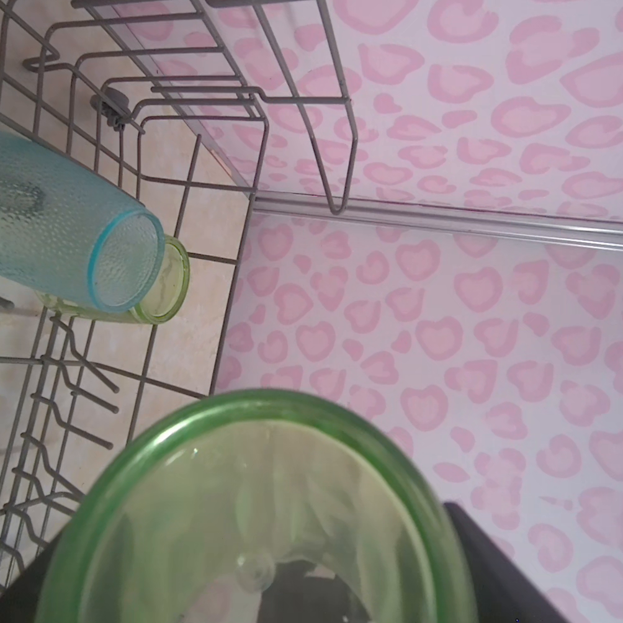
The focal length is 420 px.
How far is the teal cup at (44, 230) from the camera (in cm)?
21.8
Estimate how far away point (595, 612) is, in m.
0.574
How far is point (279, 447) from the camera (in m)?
0.080
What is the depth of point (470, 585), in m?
0.069
